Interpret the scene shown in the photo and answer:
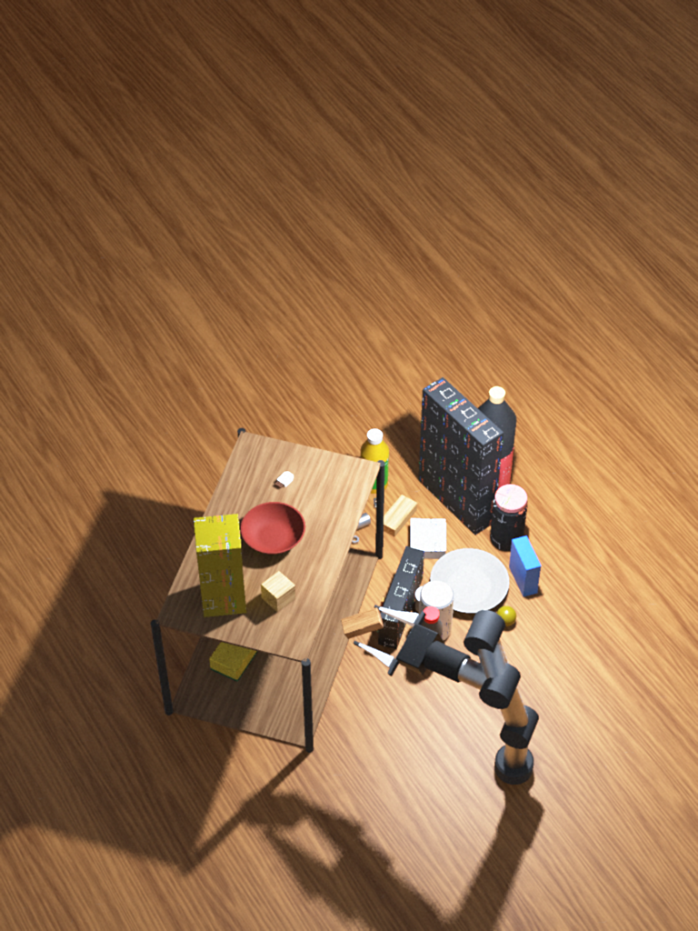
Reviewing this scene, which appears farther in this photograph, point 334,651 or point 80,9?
point 80,9

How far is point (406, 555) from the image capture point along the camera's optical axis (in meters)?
3.40

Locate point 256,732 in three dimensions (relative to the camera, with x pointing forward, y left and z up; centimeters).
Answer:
(324.5, 17.4, -50.3)

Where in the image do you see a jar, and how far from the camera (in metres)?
(508,516), 3.426 metres

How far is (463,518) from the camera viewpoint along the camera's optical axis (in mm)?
3547

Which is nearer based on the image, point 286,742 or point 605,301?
point 286,742

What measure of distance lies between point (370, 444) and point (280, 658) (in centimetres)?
48.6

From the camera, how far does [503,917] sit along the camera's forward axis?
3014mm

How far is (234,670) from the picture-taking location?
3288 mm

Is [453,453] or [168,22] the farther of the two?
[168,22]

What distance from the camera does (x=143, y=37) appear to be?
4.61 metres

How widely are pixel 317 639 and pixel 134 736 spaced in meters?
0.41

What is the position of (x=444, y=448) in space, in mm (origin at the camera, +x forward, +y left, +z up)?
(3461, -193, 34)

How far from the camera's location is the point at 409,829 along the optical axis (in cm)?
312.3

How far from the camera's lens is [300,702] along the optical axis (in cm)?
328.7

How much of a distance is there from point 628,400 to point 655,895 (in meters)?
1.17

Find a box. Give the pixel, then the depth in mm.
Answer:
(459,455), 3423 mm

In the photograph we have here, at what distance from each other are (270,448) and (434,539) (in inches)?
16.65

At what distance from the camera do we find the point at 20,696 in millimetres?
3303
